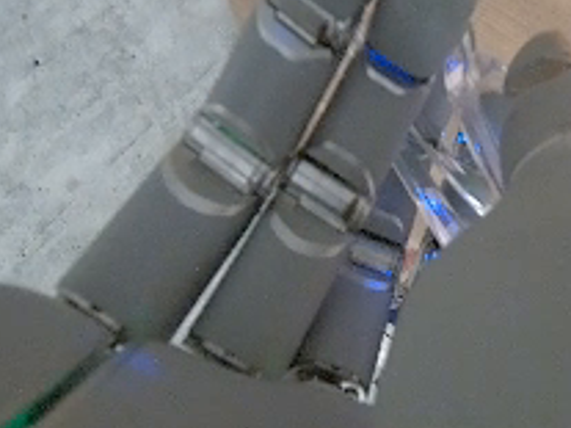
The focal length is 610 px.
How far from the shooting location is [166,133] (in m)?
0.624

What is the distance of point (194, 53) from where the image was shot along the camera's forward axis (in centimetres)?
59.0

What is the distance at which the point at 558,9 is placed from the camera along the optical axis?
0.900 ft

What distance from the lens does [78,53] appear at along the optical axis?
1.670 ft

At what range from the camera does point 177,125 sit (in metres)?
0.627

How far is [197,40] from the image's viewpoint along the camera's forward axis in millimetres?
582
